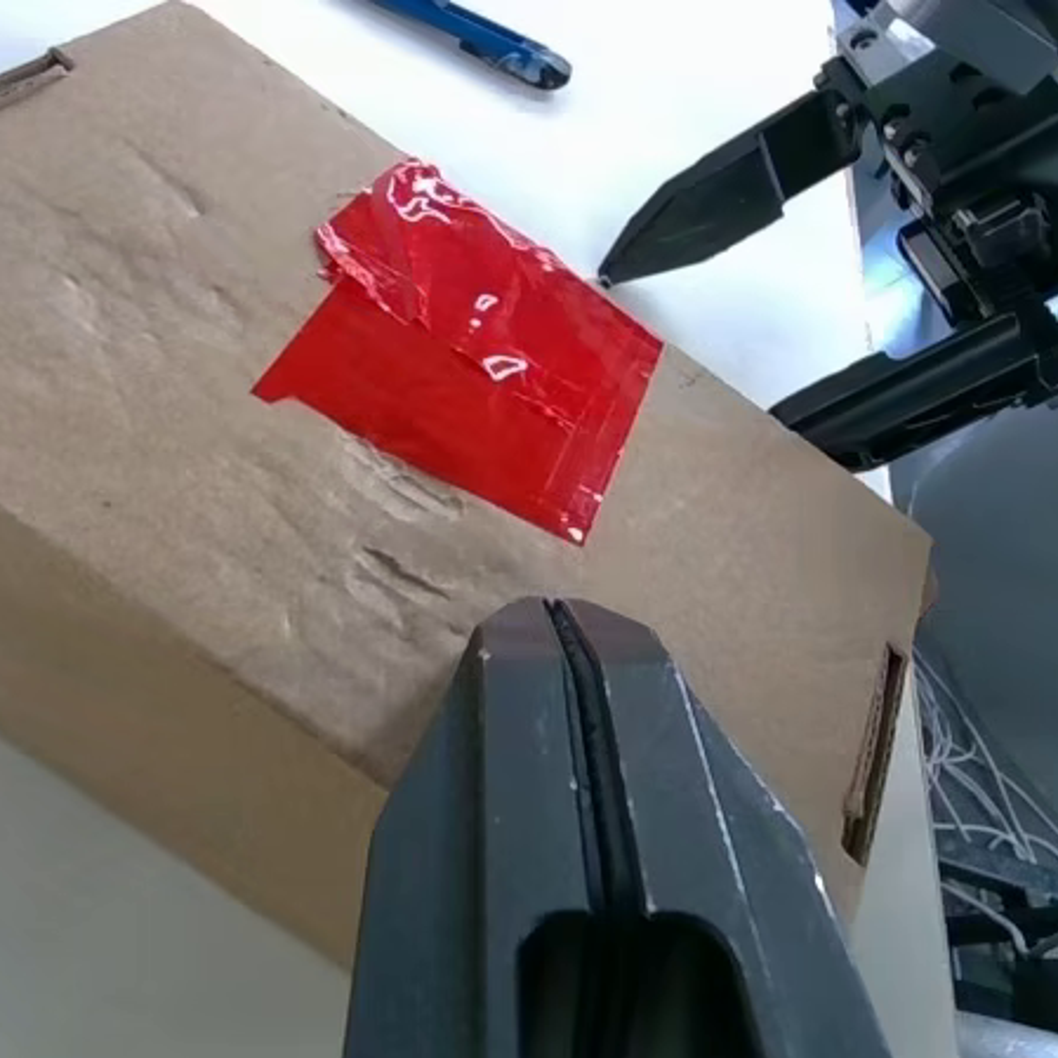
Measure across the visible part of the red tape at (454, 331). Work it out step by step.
Actual size: about 5.0 cm
Opposite edges: (330, 274), (634, 415)
Size in the image = sqrt((634 - 330)^2 + (415 - 274)^2) = 335 px
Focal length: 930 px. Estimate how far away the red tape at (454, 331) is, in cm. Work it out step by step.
Depth = focal length * actual size / size in the image = 930 * 5.0 / 335 = 13.9 cm
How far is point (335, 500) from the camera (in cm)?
11.2
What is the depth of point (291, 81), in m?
0.149
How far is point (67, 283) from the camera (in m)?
0.114
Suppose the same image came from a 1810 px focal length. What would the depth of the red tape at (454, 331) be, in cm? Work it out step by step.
Depth = focal length * actual size / size in the image = 1810 * 5.0 / 335 = 27.0 cm
